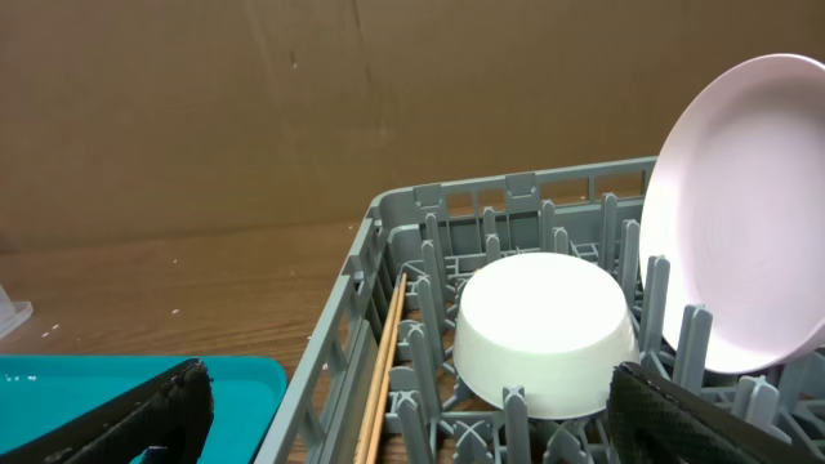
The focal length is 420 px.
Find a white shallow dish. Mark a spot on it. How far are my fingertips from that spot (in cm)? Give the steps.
Where the fingertips would meet: pixel (407, 384), depth ≈ 9.5 cm
White shallow dish: pixel (735, 200), depth ≈ 26.1 cm
Forward = object depth - fingertip depth = 26.1 - 9.5 = 16.6 cm
Right of the fingertips ≈ 20.6 cm
Down from the fingertips ≈ -5.4 cm
Distance = sqrt(forward^2 + right^2 + down^2) = sqrt(16.6^2 + 20.6^2 + (-5.4)^2) = 27.0 cm
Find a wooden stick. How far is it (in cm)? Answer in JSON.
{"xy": [393, 340], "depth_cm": 35.4}
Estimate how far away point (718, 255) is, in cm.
27.0
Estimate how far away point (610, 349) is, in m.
0.224
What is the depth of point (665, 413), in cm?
7.4
